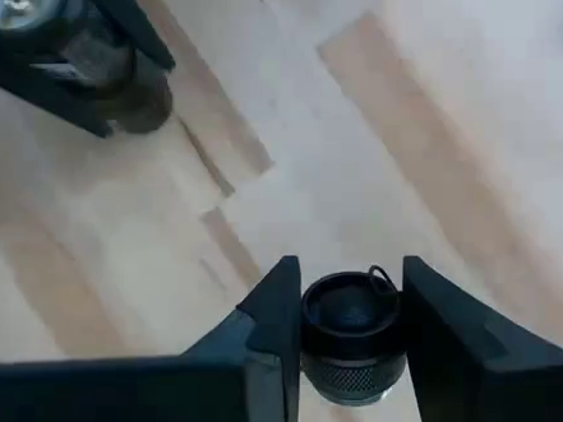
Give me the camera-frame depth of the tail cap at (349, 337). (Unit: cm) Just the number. 8.6
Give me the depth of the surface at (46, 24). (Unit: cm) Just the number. 13.4
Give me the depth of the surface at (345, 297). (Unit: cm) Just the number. 9.5
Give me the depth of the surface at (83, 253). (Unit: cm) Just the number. 22.6
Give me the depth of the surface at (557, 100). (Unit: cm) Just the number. 19.5
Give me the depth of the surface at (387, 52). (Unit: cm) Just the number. 21.2
